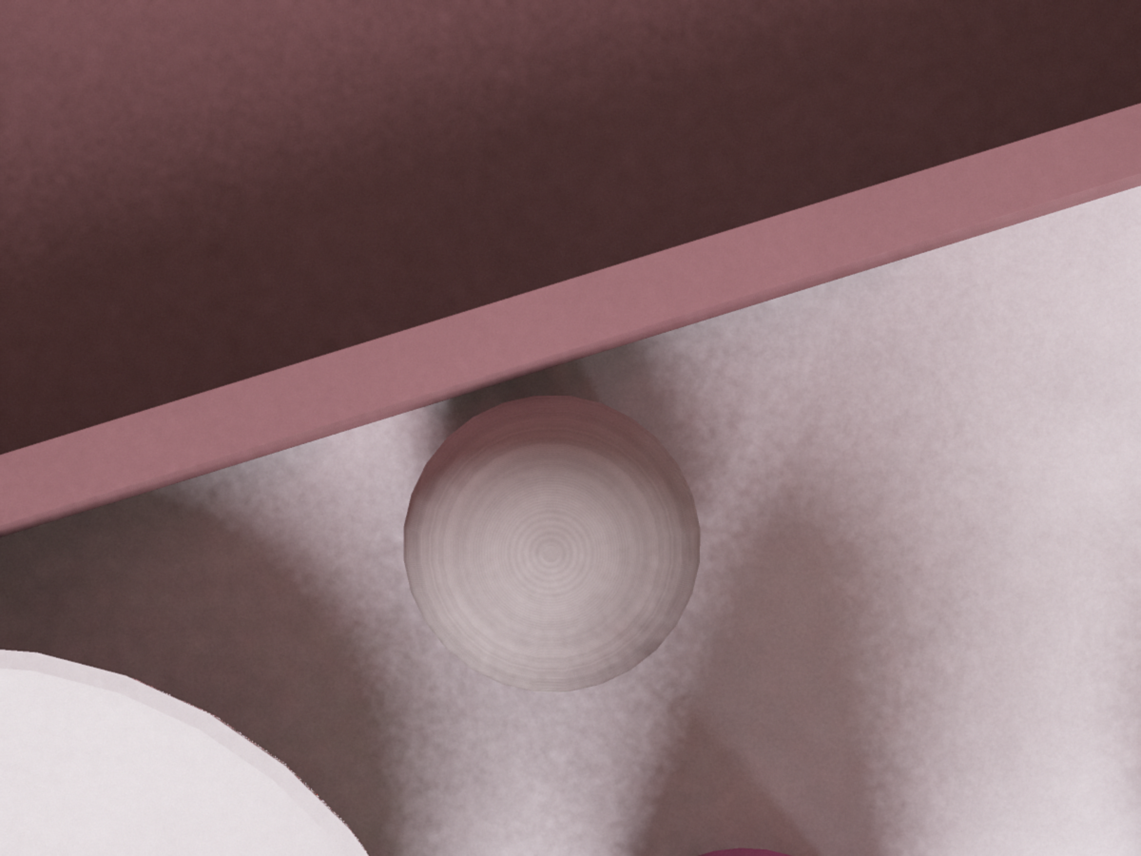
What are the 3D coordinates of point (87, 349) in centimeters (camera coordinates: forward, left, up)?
(35.9, 9.3, 1.5)

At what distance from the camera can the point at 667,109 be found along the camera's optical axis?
14.12 inches

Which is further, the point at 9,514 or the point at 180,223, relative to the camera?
the point at 180,223

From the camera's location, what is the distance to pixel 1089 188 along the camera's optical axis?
0.941 ft

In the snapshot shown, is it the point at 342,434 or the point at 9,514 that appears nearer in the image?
the point at 9,514

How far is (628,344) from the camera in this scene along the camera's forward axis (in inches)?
14.25

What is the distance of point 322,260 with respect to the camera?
359 mm

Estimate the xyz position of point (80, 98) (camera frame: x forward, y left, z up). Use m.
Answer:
(0.358, 0.094, 0.063)

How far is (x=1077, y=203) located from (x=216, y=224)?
162 millimetres

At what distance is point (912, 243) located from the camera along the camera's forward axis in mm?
287

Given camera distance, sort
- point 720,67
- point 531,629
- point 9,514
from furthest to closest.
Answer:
1. point 720,67
2. point 531,629
3. point 9,514

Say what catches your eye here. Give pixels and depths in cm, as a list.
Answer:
- ball [551, 543]: 30.9 cm

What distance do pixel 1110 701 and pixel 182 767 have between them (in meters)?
0.18

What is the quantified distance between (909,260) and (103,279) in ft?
0.51

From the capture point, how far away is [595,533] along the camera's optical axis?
1.018 ft

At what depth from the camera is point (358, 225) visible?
0.36 metres

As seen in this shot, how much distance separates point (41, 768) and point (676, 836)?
0.12m

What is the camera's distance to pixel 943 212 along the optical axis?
28.7 centimetres
